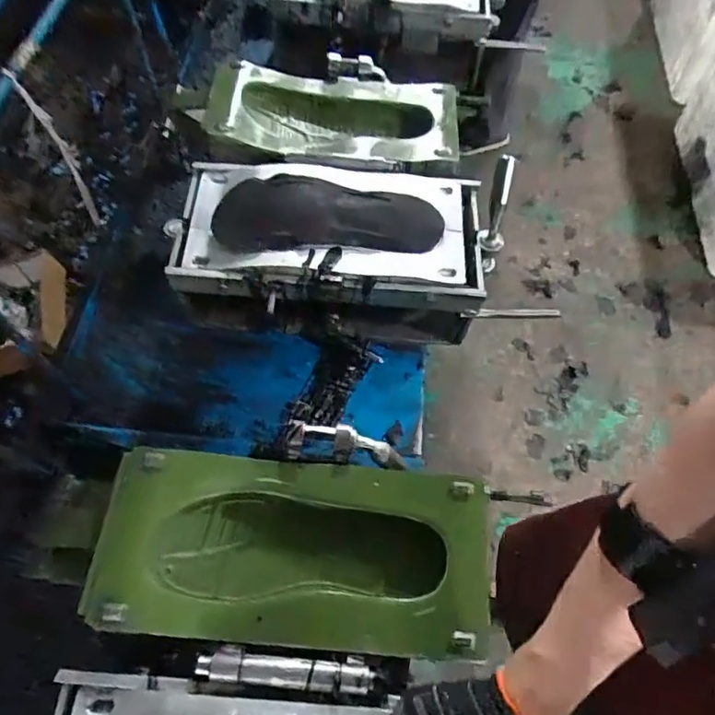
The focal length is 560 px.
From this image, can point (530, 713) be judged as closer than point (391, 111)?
Yes

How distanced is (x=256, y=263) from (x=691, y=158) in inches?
78.14

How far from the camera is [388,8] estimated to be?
3.667ft

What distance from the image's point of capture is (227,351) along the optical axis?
0.831m

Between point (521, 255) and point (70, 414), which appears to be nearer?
point (70, 414)

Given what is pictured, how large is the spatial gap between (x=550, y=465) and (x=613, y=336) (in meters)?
0.521

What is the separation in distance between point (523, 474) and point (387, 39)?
114.8cm

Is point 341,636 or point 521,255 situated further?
point 521,255

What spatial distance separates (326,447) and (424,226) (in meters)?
0.327

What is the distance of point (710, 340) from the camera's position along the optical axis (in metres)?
1.781

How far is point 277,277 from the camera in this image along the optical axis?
696 millimetres

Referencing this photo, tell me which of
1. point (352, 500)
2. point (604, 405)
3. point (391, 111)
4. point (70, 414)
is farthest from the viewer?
point (604, 405)

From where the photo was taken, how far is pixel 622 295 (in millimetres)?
1871

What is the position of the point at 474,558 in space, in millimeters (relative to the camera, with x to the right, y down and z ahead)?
(111, 193, 534)

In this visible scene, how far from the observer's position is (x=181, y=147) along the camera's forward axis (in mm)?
861

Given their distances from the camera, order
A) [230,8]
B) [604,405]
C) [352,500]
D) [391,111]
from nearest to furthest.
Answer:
[352,500], [391,111], [230,8], [604,405]

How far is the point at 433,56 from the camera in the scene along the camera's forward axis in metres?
1.286

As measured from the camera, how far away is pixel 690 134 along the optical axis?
2.111 meters

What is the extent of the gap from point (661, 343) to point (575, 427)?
464 mm

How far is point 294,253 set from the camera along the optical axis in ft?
2.270

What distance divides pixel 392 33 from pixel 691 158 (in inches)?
55.62

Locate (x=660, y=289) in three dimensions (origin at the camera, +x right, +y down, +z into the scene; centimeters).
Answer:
(104.4, -23.4, 192.6)

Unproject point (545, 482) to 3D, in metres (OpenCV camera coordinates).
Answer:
(0.530, 0.353, 1.577)
